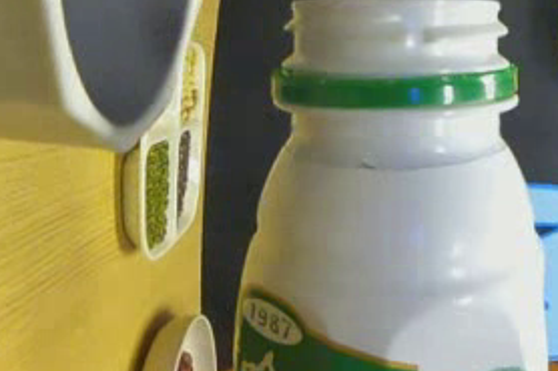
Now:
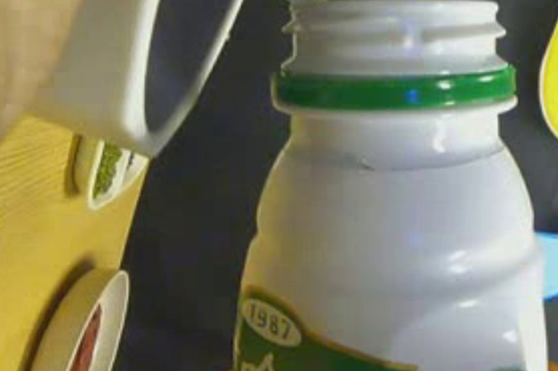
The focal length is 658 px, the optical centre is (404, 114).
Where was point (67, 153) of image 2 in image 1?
[112, 210]
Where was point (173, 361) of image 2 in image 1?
out of view
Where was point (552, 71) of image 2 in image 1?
out of view
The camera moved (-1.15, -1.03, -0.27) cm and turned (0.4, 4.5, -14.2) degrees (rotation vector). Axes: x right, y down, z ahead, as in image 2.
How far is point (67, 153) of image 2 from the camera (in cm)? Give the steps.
Same point in image 1: (112, 210)
Lens distortion: too large to triangulate
Estimated depth: about 38.3 cm
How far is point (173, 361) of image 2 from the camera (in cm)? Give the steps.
Same point in image 1: out of view, so can't triangulate
Estimated depth: about 82.4 cm
